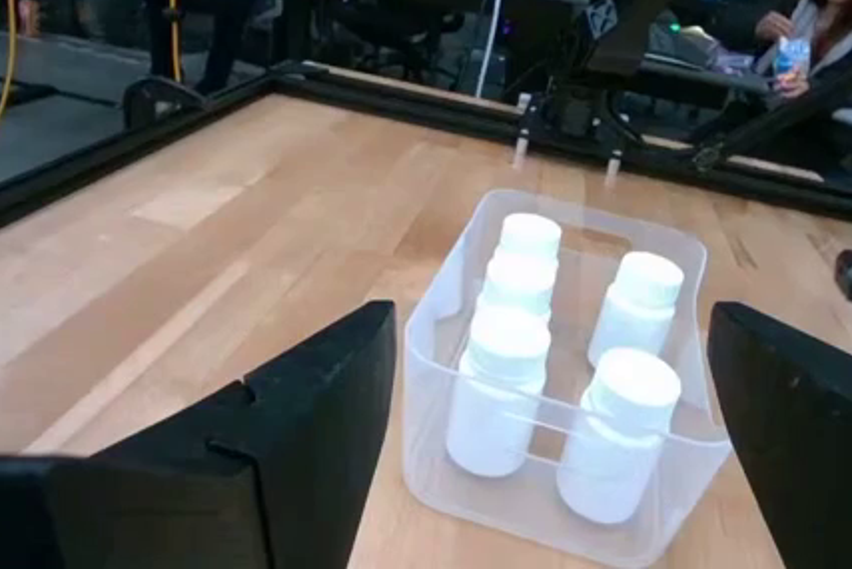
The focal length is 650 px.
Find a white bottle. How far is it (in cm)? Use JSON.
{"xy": [613, 450], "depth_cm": 24.6}
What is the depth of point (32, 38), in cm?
379.5
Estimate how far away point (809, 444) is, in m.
0.08
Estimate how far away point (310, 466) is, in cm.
6.9
